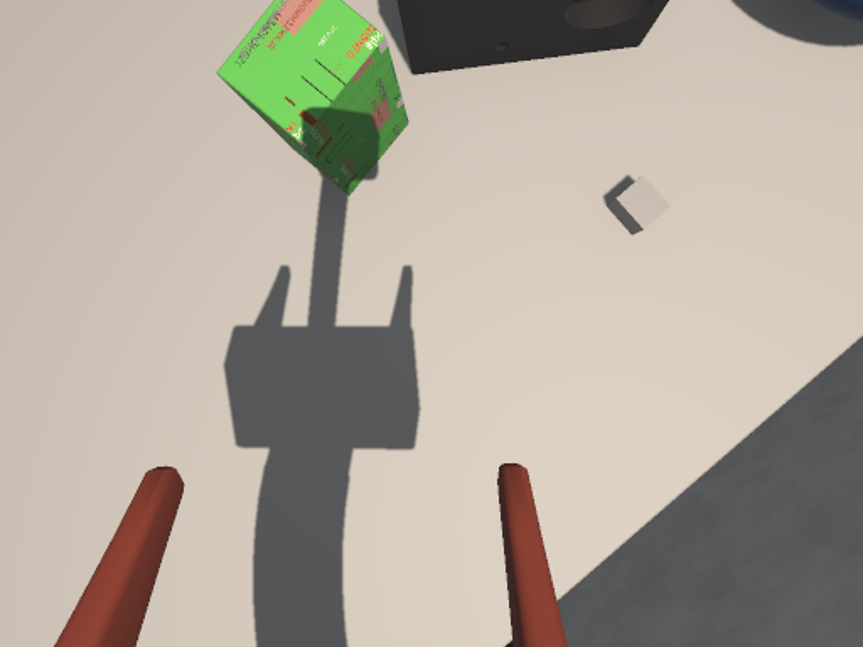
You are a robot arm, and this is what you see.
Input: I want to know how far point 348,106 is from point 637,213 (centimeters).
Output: 18.7 centimetres
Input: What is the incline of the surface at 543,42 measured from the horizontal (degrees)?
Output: 90 degrees
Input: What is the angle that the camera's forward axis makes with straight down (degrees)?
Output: 3 degrees
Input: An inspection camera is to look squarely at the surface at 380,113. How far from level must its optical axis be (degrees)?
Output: 0 degrees
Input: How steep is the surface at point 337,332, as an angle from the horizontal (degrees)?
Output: 0 degrees
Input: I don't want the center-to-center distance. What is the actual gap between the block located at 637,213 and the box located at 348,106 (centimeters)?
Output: 14.2 centimetres
